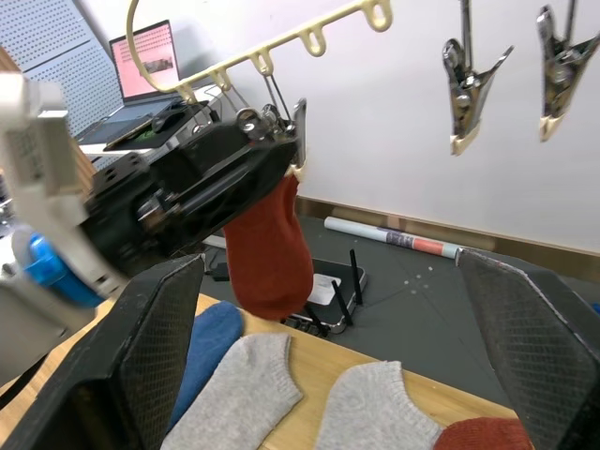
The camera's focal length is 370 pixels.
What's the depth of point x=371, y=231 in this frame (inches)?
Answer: 54.6 in, roughly.
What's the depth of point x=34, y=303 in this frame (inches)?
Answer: 6.4 in, roughly.
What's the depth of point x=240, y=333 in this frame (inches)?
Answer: 15.7 in, roughly.
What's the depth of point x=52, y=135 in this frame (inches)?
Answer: 5.2 in, roughly.
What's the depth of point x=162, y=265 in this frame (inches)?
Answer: 3.5 in, roughly.
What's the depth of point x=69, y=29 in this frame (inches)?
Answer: 57.1 in, roughly.
